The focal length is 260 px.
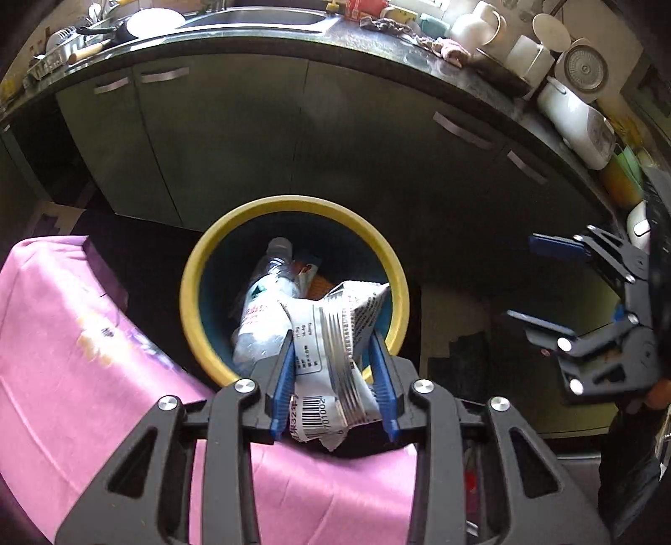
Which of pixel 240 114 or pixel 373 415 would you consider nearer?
pixel 373 415

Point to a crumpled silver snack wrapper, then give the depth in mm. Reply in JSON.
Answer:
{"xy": [336, 336], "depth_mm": 107}

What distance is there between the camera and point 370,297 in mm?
121

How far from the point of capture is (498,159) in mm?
431

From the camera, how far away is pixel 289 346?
109 millimetres

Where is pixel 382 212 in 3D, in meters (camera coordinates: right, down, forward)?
(0.136, -0.170, 0.677)

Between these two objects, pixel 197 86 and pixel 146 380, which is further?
pixel 197 86

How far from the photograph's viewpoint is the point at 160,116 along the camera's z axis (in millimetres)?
429

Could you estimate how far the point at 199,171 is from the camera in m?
0.60

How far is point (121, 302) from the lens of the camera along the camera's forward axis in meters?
0.41

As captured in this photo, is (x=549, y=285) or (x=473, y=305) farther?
(x=473, y=305)

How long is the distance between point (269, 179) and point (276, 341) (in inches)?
20.64

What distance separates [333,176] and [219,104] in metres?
0.32

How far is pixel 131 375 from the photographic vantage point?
0.14m

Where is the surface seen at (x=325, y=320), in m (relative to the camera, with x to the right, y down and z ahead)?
(-0.003, 0.019, 0.110)

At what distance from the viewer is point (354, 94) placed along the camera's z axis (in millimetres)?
385

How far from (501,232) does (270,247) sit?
67.4 cm

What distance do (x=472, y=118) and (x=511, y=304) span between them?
2.793 ft
